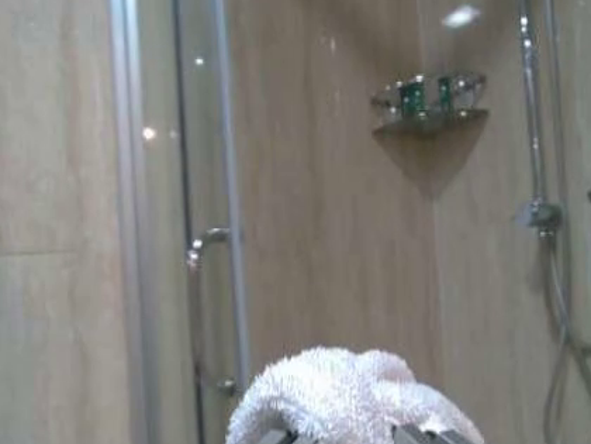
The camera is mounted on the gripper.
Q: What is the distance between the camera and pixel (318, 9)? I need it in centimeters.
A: 124.4 centimeters.
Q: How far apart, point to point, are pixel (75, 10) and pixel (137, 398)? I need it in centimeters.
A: 58.9 centimeters.
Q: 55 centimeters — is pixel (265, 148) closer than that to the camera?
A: Nope.
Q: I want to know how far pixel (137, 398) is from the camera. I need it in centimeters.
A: 89.6 centimeters.
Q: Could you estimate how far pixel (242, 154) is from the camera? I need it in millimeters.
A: 1061 millimeters.
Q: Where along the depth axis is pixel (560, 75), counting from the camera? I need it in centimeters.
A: 99.6 centimeters.
